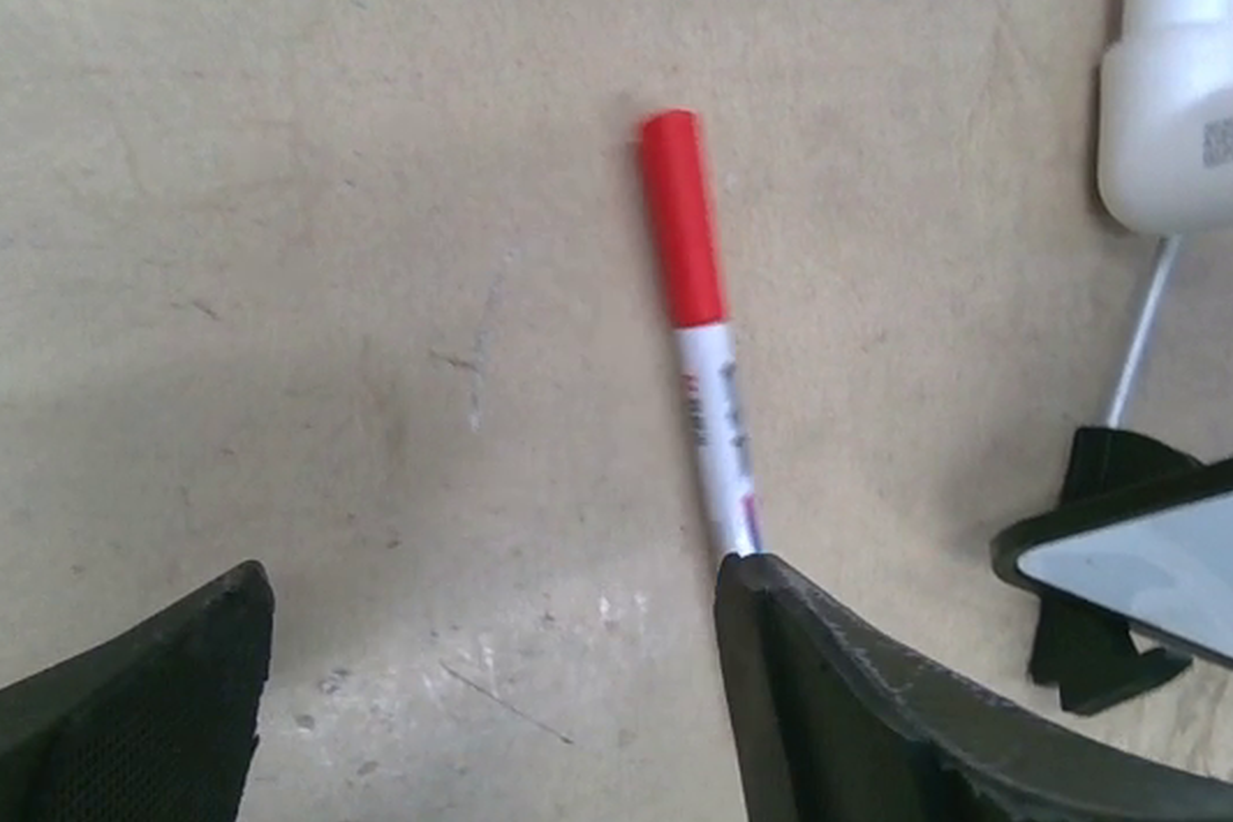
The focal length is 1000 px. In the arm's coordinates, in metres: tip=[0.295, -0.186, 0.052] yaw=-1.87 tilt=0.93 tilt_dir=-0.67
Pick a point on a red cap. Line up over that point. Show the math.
Red cap: pixel (669, 135)
Spot straight below the gripper: (423, 540)
Gap right in the picture: about 0.044 m
Gap up in the picture: about 0.077 m
Picture right, in the arm's axes = (cos(yaw), sin(yaw)) = (cos(-1.87), sin(-1.87)) = (-0.295, -0.956)
Picture up, in the arm's axes = (-sin(yaw), cos(yaw)) = (0.956, -0.295)
Move = gap right * picture right + gap up * picture up = 0.044 * (-0.295, -0.956) + 0.077 * (0.956, -0.295) = (0.061, -0.065) m
Goal = tip + move = (0.295, -0.186) + (0.061, -0.065) = (0.356, -0.251) m
Length of the move = sqrt(0.061^2 + (-0.065)^2) = 0.089 m
Lined up before moving (within 0.02 m)? 0.089 >= 0.02, so no
